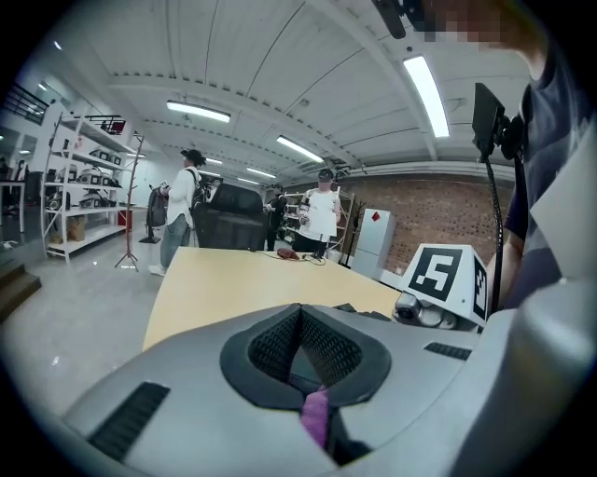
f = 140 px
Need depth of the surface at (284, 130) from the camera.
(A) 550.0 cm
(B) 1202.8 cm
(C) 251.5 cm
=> C
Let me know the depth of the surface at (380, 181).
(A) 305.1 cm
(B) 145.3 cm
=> A
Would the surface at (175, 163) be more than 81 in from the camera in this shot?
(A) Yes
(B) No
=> A
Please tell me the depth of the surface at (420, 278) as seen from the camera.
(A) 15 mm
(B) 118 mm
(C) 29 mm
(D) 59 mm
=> B
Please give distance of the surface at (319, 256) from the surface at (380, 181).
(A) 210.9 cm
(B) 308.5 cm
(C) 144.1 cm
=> B
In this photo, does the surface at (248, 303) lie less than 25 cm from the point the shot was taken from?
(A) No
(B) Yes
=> A
